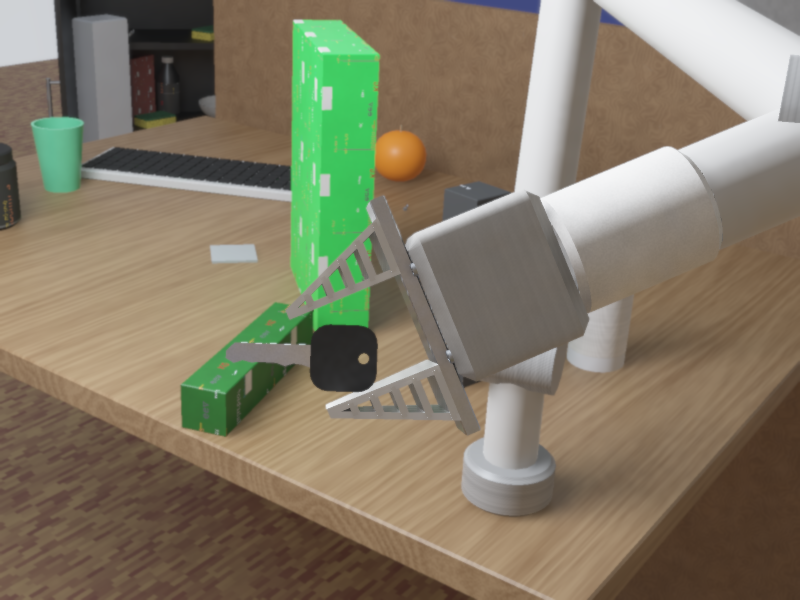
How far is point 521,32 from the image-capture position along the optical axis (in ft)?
5.13

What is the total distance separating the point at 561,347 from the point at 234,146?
108.3 centimetres

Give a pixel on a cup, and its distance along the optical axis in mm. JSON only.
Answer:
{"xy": [59, 152], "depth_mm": 1459}

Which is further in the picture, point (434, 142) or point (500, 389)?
point (434, 142)

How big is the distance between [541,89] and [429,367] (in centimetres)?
40.4

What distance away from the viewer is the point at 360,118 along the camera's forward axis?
1013 millimetres

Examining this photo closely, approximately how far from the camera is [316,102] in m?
1.03

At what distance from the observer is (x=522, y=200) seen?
38.6 cm

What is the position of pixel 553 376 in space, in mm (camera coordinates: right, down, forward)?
(111, 55, 774)

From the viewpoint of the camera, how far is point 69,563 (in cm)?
194.9

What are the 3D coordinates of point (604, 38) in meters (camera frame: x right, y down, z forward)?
(0.284, -0.363, 1.491)

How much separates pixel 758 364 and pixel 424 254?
2.601ft

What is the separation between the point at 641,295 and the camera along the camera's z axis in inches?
48.98

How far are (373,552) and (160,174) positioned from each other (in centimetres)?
87.0

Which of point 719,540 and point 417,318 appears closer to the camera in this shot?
point 417,318

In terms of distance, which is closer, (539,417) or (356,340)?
(356,340)

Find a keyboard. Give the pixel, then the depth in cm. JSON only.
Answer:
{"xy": [191, 173], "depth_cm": 154.4}

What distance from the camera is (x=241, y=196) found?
151.1cm

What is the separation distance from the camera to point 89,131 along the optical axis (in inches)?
107.07
